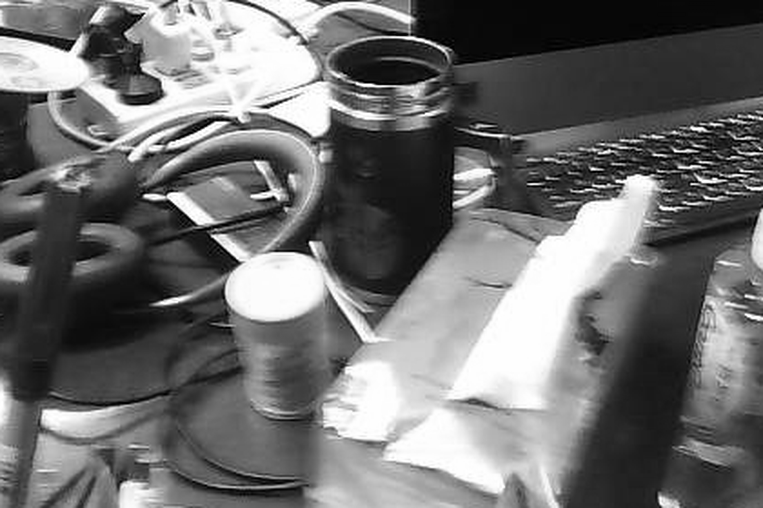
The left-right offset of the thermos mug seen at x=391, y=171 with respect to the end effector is 0.010 m right.
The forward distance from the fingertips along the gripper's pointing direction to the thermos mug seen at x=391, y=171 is 0.347 m.
